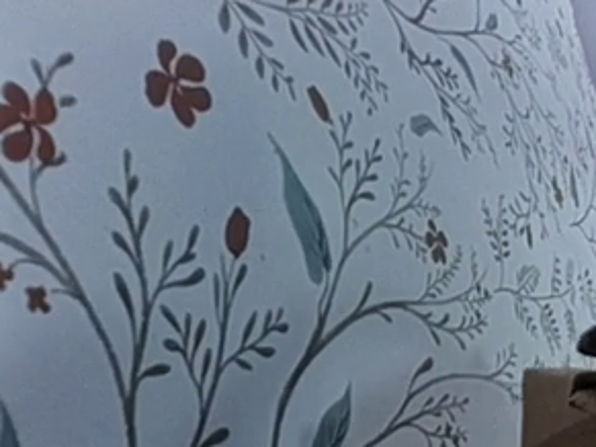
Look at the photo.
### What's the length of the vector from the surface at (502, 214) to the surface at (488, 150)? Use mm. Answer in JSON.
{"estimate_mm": 26}

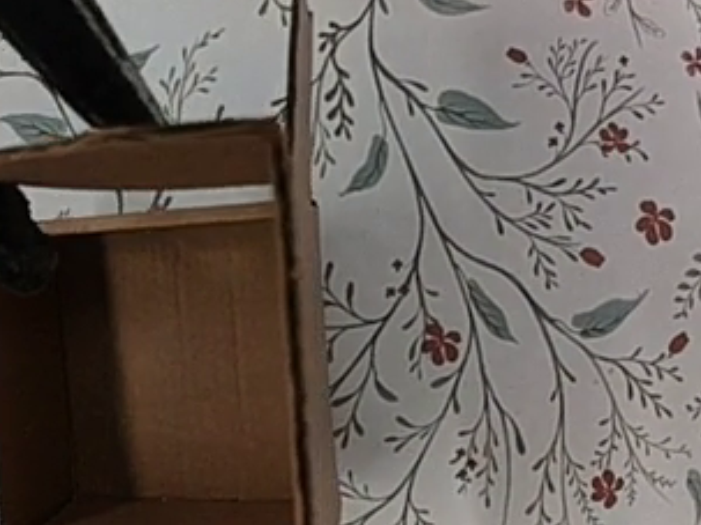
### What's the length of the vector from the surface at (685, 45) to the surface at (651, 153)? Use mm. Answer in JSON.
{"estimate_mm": 49}

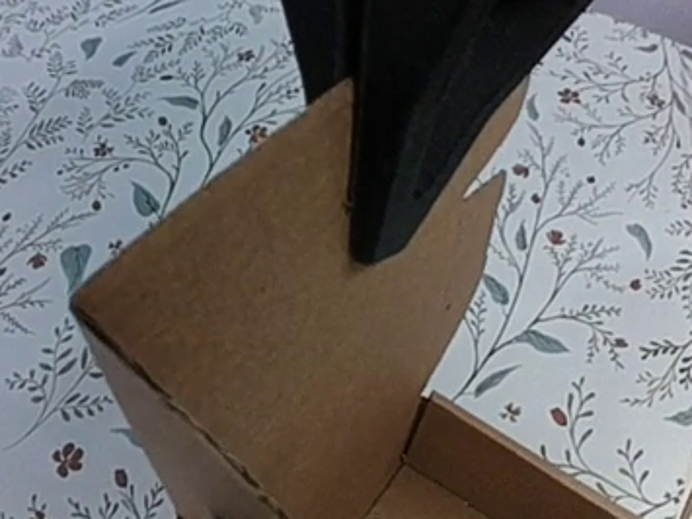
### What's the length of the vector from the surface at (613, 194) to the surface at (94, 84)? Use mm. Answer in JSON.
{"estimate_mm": 384}

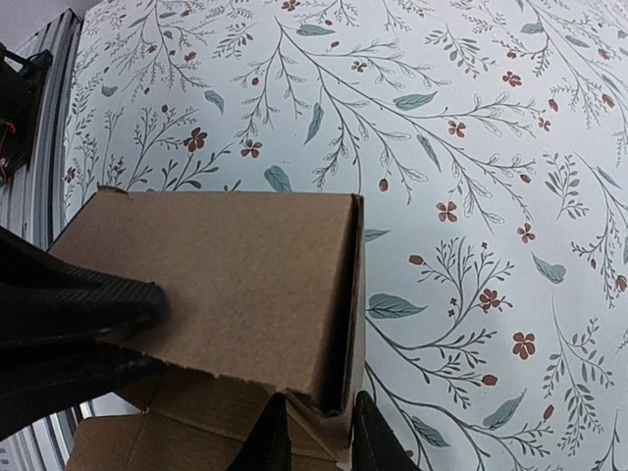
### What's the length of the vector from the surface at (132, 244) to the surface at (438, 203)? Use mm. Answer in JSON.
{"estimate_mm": 166}

